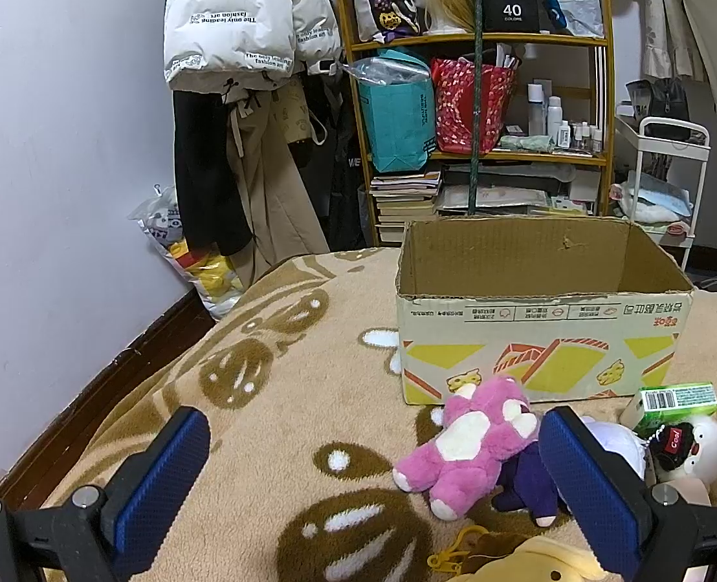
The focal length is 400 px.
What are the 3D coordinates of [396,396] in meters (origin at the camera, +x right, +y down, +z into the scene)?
(0.033, 0.092, 0.340)

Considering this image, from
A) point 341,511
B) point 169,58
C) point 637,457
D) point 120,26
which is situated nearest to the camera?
point 637,457

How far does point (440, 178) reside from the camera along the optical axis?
1073 millimetres

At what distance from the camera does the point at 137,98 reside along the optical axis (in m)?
0.956

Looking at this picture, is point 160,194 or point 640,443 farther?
point 160,194

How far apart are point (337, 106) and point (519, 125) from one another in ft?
1.831

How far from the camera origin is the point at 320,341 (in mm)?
429

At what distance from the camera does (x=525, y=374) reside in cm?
29.2

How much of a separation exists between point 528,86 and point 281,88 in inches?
26.57

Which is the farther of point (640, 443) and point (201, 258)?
point (201, 258)

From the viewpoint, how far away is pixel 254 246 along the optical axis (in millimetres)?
1146

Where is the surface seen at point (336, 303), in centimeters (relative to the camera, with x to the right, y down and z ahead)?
(-2.7, 1.5, 48.7)

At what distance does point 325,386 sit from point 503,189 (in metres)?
0.898

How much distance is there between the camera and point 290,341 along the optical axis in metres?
0.438

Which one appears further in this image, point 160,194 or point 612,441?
point 160,194

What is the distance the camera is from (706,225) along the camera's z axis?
100.2 cm

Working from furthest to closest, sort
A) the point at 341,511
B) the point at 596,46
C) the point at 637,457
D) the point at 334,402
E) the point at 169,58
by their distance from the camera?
the point at 596,46
the point at 169,58
the point at 334,402
the point at 341,511
the point at 637,457

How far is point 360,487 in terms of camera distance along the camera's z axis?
271mm

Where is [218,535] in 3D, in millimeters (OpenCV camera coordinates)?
(-108, 184, 247)

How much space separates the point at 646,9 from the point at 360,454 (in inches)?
51.89

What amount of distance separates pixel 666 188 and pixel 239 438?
1.114 meters

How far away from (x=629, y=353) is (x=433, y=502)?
194 mm

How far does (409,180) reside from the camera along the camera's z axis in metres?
1.046
